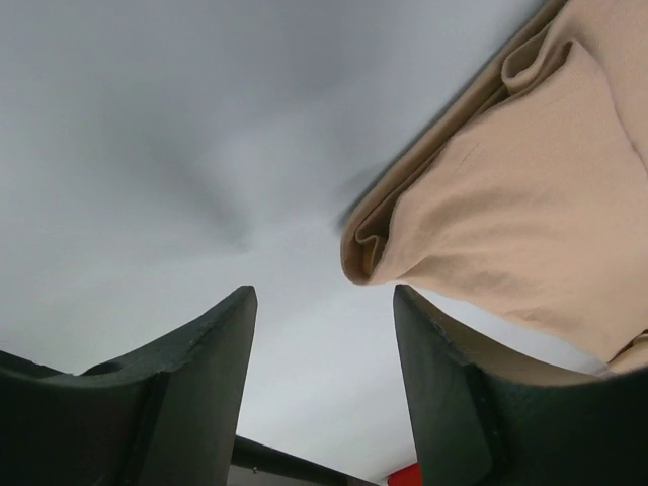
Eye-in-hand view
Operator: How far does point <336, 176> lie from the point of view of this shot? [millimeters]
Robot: 144 mm.
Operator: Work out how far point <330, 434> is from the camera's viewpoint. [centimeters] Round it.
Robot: 34 cm.
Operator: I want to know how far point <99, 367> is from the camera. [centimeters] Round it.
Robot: 7 cm.
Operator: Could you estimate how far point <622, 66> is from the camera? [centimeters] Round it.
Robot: 14 cm.
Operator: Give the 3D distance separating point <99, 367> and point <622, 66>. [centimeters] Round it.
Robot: 18 cm.
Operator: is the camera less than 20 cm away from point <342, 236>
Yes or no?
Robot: Yes.
